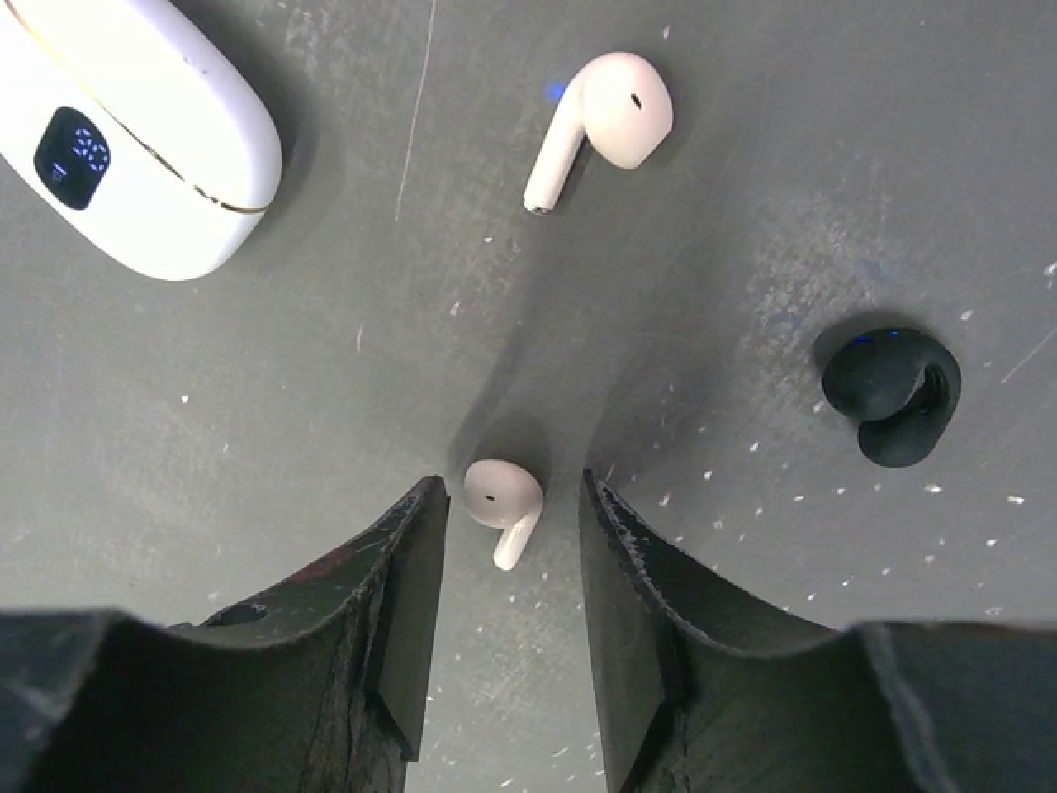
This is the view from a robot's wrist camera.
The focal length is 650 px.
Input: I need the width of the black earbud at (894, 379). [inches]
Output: 0.8 inches.
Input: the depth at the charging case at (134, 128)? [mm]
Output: 110 millimeters.
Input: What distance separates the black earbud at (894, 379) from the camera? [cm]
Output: 11.5 centimeters.
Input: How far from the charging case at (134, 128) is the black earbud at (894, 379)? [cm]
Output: 14.0 centimeters.
